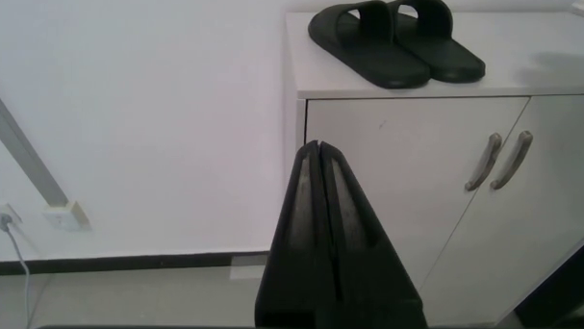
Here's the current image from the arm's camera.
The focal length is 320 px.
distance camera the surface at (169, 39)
I'd say 58.4 cm.
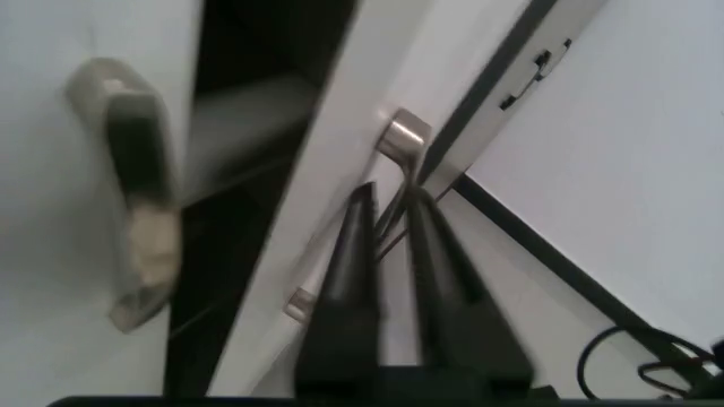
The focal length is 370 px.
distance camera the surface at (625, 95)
I'd say 71.6 cm.
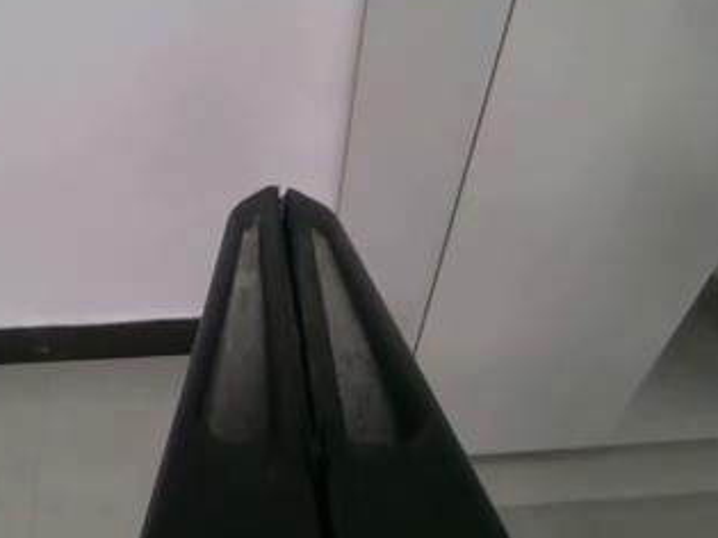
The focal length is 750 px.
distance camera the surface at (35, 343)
I'd say 97.7 cm.
